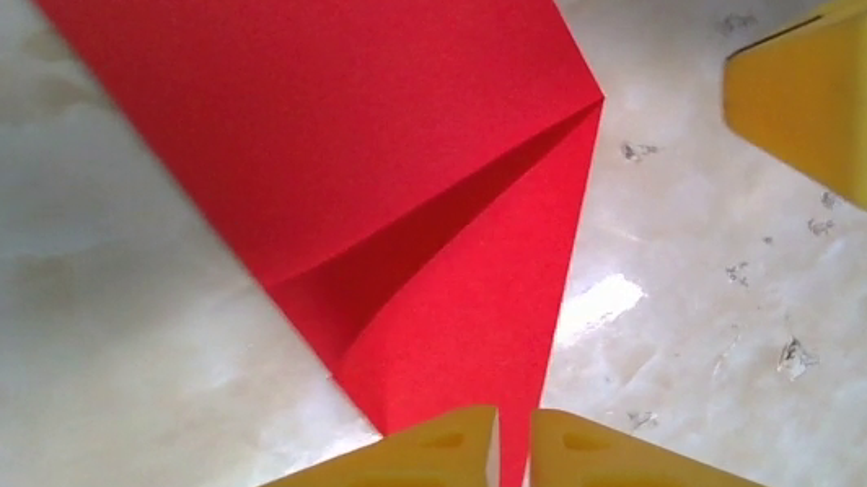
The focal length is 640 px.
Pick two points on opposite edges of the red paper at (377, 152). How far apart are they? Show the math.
Real span ~ 10.2 cm
Edge pixels: (242, 259), (557, 12)
Span in pixels = sqrt((557 - 242)**2 + (259 - 12)**2) = 400 px
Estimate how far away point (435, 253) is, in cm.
16.4
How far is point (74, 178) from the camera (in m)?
0.135
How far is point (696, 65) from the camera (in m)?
0.194
